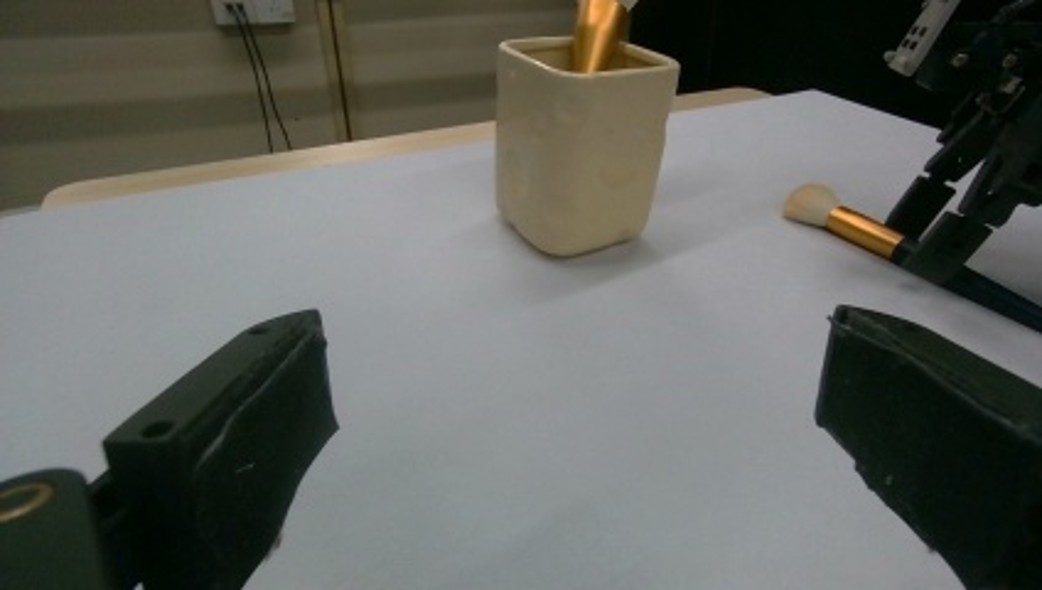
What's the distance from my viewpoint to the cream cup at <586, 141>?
roughly 0.273m
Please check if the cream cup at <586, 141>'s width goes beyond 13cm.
no
